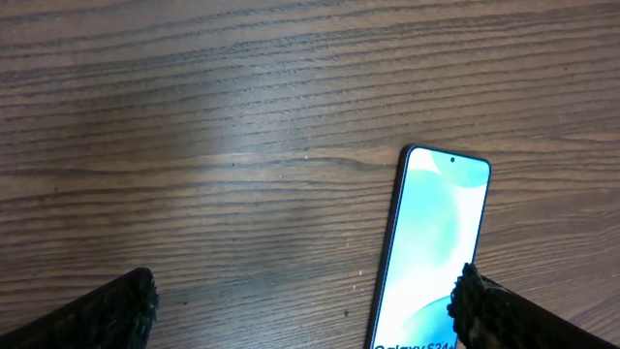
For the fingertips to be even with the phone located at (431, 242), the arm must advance 107 mm.
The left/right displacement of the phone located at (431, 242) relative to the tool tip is 85 mm to the right.
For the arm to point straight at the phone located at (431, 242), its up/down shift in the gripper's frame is 67 mm down.
